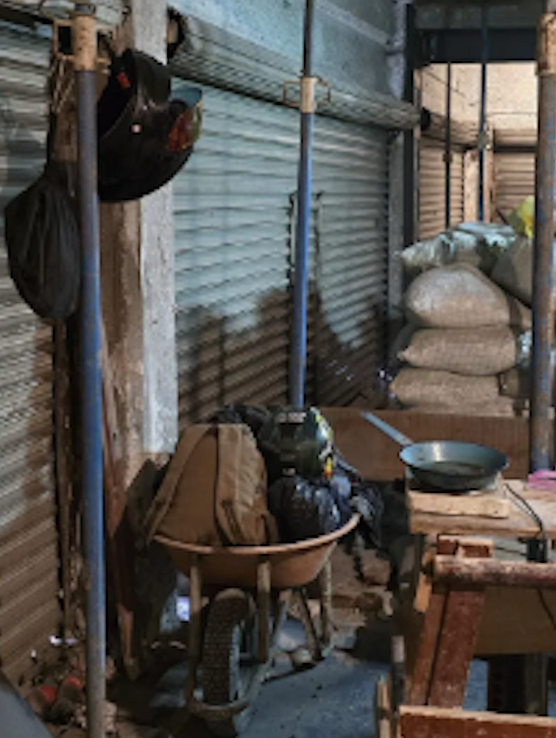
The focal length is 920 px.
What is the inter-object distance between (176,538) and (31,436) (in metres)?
0.76

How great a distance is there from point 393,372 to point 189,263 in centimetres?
453

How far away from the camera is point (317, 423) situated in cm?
412

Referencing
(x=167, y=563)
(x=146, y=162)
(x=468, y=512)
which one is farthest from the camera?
(x=167, y=563)

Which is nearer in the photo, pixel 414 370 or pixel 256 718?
pixel 256 718

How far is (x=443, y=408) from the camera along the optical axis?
5601 mm

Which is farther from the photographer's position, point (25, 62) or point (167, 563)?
point (167, 563)

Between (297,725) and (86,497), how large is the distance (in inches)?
54.8

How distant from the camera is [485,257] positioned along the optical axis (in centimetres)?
616

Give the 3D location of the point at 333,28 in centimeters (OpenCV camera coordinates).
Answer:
(44, -272, 709)

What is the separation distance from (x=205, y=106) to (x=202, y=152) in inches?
9.7

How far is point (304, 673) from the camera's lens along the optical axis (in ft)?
14.3

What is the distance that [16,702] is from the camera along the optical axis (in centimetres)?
313

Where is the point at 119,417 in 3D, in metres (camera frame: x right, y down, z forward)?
(-0.72, 0.21, 4.17)

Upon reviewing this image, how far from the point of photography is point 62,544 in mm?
4159

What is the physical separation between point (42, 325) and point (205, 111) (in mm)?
1622

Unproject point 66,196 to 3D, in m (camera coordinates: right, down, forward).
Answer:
(-0.73, -0.59, 3.10)

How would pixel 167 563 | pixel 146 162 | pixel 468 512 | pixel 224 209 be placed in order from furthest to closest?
pixel 224 209
pixel 167 563
pixel 146 162
pixel 468 512

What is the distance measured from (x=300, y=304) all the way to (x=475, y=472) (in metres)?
2.13

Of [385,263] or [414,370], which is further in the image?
[385,263]

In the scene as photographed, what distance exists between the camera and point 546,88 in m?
3.09

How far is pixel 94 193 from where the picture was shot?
10.2 feet

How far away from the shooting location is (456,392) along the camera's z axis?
221 inches
